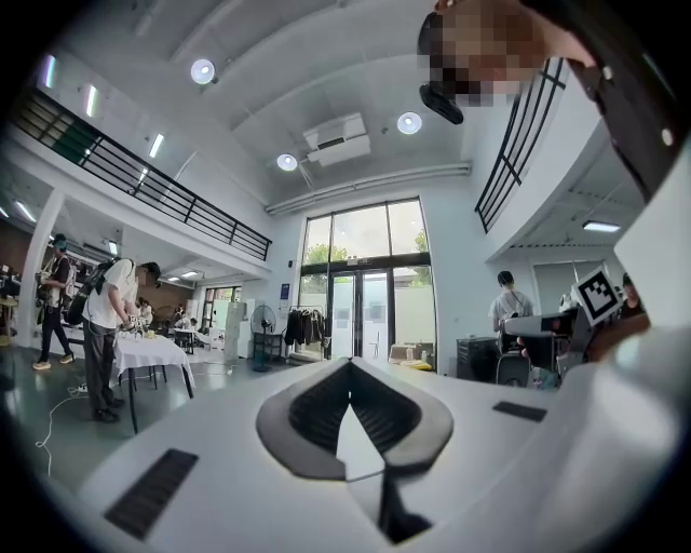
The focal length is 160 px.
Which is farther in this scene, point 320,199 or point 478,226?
point 320,199

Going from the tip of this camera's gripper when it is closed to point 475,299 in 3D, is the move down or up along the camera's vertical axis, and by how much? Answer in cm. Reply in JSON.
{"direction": "down", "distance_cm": 42.6}

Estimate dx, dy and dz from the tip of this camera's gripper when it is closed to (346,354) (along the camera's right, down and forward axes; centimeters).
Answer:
(0.7, 187.6, 370.2)

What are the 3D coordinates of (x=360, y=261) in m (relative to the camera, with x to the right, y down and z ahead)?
(0.378, -0.393, 4.174)

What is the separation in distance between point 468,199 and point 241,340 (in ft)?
23.911

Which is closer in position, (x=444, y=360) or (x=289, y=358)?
(x=444, y=360)

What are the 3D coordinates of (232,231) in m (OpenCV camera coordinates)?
(-3.078, -1.244, 3.856)

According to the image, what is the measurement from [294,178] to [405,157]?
3692 millimetres

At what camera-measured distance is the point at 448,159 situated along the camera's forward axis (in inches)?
140.57

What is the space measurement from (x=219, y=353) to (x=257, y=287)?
2.488 metres

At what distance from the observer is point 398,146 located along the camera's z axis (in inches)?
147.24

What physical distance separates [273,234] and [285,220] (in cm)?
62.8

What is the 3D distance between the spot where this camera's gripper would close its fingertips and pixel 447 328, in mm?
3702

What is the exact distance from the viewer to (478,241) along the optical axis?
311.4cm

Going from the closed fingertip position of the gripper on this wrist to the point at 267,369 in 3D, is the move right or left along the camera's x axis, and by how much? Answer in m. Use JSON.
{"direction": "left", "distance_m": 1.776}

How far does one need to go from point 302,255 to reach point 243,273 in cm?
202.0

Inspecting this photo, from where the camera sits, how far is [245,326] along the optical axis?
13.544 ft

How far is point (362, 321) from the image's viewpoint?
12.720 feet

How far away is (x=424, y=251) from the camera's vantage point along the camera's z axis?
12.209ft

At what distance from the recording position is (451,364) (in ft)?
9.034

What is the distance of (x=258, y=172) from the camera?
4.463 m

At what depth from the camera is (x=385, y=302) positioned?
3792 millimetres

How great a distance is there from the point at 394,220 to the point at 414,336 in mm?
2988

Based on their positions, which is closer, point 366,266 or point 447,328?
point 447,328

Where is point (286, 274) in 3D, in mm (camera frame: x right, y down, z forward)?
(-1701, -64, 4562)
